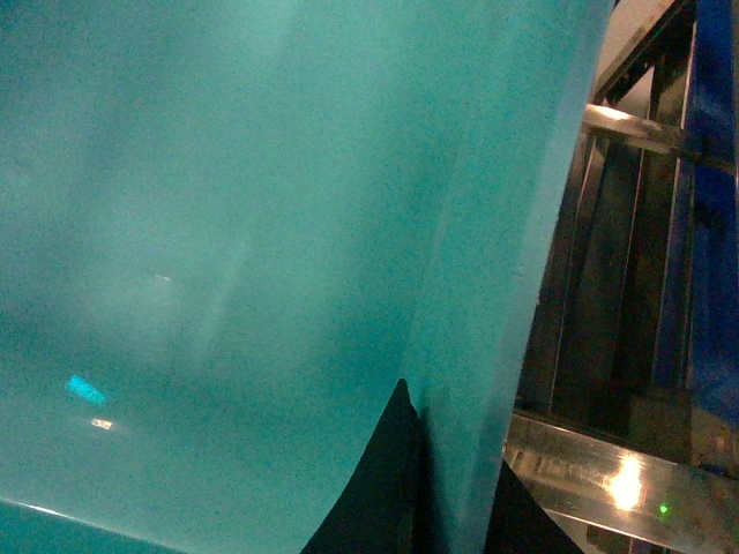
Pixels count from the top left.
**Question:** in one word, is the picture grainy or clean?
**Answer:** grainy

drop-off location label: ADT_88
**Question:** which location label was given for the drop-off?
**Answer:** the drop-off location label is ADT_88.

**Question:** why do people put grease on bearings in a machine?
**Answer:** grease cuts down friction and wear so the bearings turn smoothly and last longer.

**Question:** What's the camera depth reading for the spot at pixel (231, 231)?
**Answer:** The spot at pixel (231, 231) sits 167 millimetres from the camera.

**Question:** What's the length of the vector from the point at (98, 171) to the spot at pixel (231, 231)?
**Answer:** Measured point to point, the point at (98, 171) and the spot at pixel (231, 231) are 55 millimetres apart.

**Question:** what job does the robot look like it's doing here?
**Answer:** it's hard to tell from this view, since a smooth surface fills most of the frame and no clear task shows.

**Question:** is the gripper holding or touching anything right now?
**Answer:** its dark pointed tip is up close to a big teal surface, but it's not clear that it's actually touching or holding it.

